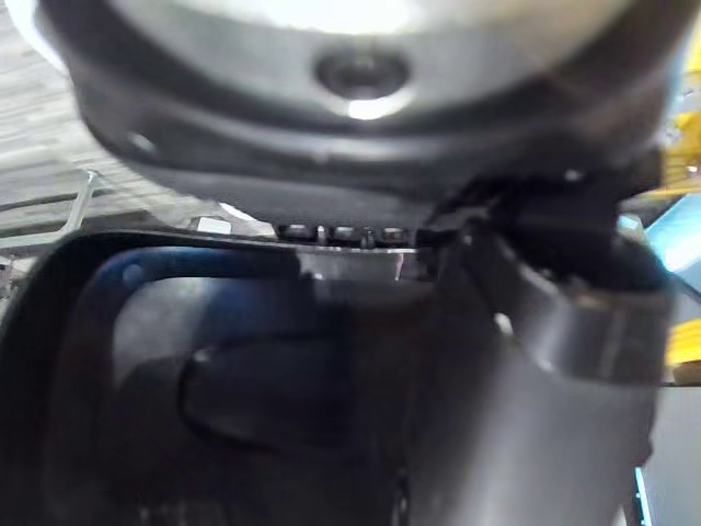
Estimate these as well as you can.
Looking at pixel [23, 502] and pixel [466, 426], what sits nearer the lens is pixel [466, 426].
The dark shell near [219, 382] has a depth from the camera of 4.1 inches.
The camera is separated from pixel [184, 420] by 4.1 inches.
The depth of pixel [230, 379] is 4.1 inches.
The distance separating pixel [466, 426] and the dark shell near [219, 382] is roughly 3.2 inches.
